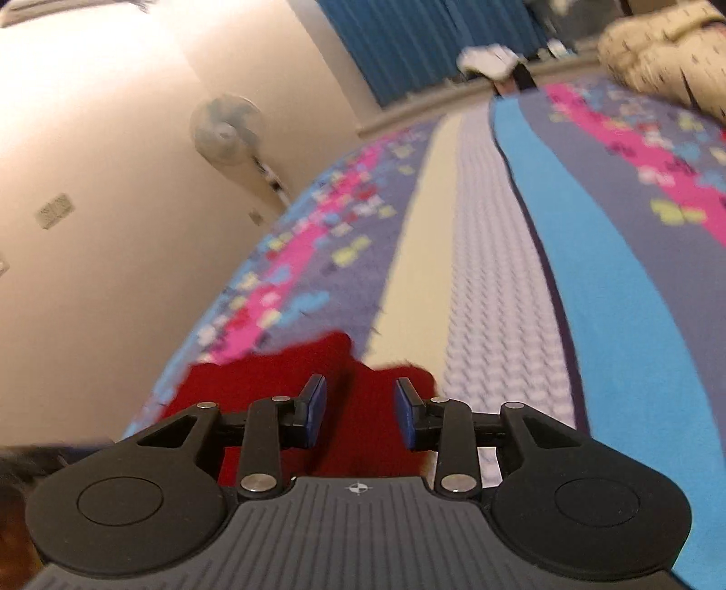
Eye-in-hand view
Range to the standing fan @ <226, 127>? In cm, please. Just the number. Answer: 155.2
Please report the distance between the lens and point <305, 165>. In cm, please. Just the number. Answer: 194.5
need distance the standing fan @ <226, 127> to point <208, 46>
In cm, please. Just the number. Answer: 70.6
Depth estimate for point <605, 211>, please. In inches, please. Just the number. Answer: 13.1
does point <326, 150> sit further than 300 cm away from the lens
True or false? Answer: False
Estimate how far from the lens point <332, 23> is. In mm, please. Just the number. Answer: 1821
